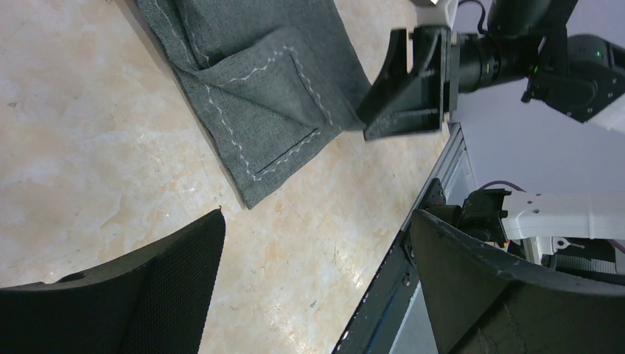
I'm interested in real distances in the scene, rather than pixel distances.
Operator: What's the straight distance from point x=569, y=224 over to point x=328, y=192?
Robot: 34.6 cm
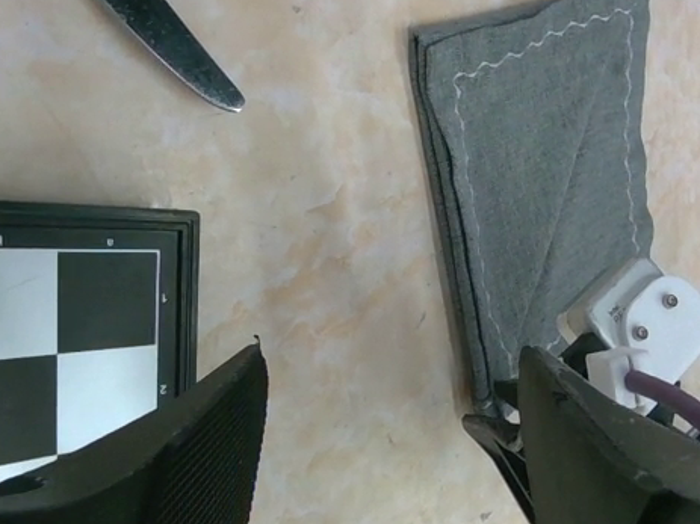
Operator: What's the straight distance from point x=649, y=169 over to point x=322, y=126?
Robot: 34.9 cm
